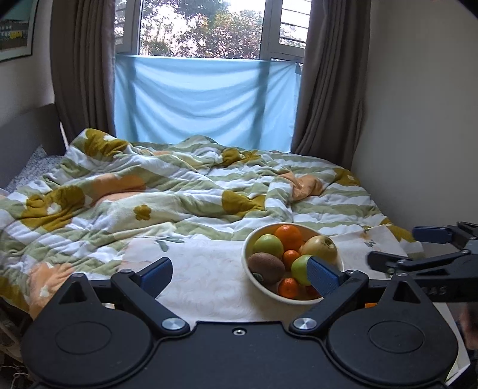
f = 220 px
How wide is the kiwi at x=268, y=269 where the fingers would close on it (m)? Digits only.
0.06
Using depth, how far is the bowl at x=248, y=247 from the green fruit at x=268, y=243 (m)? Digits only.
0.04
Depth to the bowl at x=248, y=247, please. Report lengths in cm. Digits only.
41
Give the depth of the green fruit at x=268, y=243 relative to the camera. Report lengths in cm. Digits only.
39
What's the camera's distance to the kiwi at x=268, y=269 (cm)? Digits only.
34
